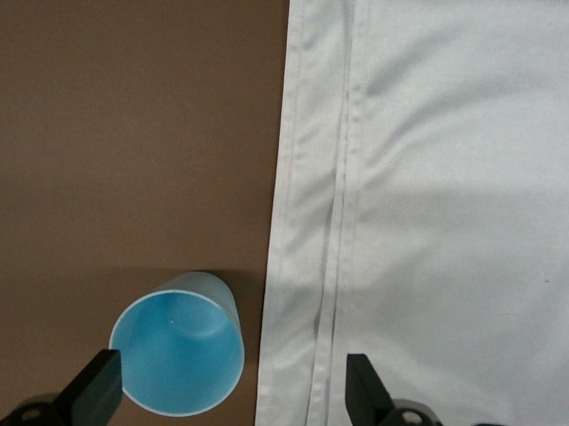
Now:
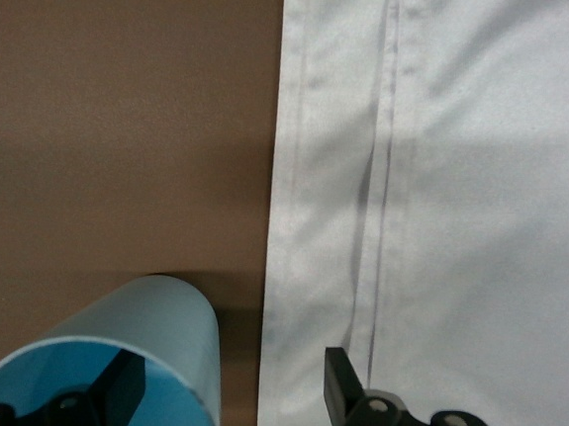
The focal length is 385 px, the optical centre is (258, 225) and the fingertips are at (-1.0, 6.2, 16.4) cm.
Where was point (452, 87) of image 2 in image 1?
[380, 161]
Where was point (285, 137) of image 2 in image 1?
[281, 188]
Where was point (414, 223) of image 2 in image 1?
[359, 242]
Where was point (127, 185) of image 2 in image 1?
[179, 213]
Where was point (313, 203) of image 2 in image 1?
[297, 228]
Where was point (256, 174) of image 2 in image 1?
[262, 209]
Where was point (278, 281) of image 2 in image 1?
[275, 277]
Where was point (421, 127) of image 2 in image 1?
[361, 184]
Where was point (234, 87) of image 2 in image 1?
[250, 156]
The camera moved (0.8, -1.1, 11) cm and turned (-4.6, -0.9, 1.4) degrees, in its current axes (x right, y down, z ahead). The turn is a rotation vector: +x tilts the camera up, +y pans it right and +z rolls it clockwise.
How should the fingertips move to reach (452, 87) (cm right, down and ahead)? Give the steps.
In image 1: (380, 161)
Lens distortion: small
Corrected for the turn = (380, 161) rotated by (4.6, 0.9, -1.4) degrees = (387, 125)
Disparity in x = 387 − 452 = -65 px
Pixels from centre = 387 − 258 = 129 px
Depth = (focal length × move right − pixels from centre × move ahead) ÷ disparity = (385 × 0.8 − 129 × 11) ÷ (-65) = (308 − 1419) ÷ (-65) = -1111 ÷ (-65) = 17.1 cm
Right of the camera = (x − centre x) × depth ÷ focal length = (452 − 258) × 17.1 ÷ 385 = 8.6 cm
Down from the camera = (y − centre y) × depth ÷ focal length = (87 − 225) × 17.1 ÷ 385 = -6.1 cm
From the fingertips = (right, down, depth) − fingertips = (8.6, -6.1, 17.1) − (-1.0, 6.2, 16.4) = (9.6, -12.3, 0.7) cm
If I closed now, would that point be between the fingertips? no
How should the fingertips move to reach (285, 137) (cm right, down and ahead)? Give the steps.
In image 1: (281, 188)
Lens distortion: small
Corrected for the turn = (281, 188) rotated by (4.6, 0.9, -1.4) degrees = (286, 156)
Disparity in y = 156 − 137 = 19 px
Pixels from centre = 156 − 225 = -69 px
Depth = (focal length × move down − pixels from centre × move ahead) ÷ disparity = (385 × (-1.1) − (-69) × 11) ÷ 19 = (-423.5 − (-759)) ÷ 19 = 335.5 ÷ 19 = 17.7 cm
Right of the camera = (x − centre x) × depth ÷ focal length = (285 − 258) × 17.7 ÷ 385 = 1.2 cm
Down from the camera = (y − centre y) × depth ÷ focal length = (137 − 225) × 17.7 ÷ 385 = -4.0 cm
From the fingertips = (right, down, depth) − fingertips = (1.2, -4.0, 17.7) − (-1.0, 6.2, 16.4) = (2.2, -10.2, 1.3) cm
If I closed now, would that point be between the fingertips? no
